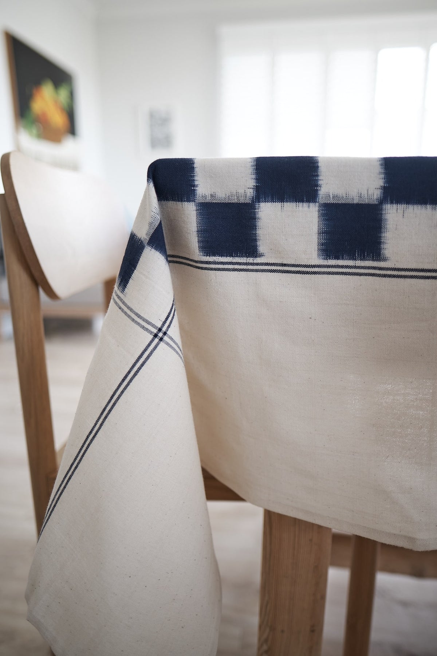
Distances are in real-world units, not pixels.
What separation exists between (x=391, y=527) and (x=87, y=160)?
4.22 m

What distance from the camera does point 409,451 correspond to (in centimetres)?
39

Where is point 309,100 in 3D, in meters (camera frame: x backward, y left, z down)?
(-3.84, -0.80, -2.00)

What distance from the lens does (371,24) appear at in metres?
3.66

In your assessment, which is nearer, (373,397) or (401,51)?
(373,397)

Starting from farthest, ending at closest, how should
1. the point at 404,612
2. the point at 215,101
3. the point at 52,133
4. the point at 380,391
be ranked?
the point at 215,101 > the point at 52,133 > the point at 404,612 > the point at 380,391

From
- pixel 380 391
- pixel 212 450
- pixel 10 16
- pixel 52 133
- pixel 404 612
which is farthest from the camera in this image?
pixel 52 133

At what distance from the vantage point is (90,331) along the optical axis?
120 inches

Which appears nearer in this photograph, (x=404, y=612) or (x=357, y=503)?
(x=357, y=503)

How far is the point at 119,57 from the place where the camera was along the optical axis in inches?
160

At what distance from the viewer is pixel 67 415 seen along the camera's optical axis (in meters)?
1.74

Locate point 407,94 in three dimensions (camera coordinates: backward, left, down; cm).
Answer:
(-370, -160, -197)

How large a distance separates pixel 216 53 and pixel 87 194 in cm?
385

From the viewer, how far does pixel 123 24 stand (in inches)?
157

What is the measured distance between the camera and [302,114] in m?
3.88

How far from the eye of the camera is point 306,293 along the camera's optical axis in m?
0.38

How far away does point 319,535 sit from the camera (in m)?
0.47

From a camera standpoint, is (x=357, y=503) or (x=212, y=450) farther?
(x=212, y=450)

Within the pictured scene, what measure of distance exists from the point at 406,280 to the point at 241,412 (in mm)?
194

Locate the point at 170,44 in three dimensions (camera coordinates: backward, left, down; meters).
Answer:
(-3.96, 0.43, -2.56)

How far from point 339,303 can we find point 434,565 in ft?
2.37

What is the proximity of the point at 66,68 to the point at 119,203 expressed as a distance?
3362 millimetres

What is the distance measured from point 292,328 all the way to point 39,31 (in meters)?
3.77
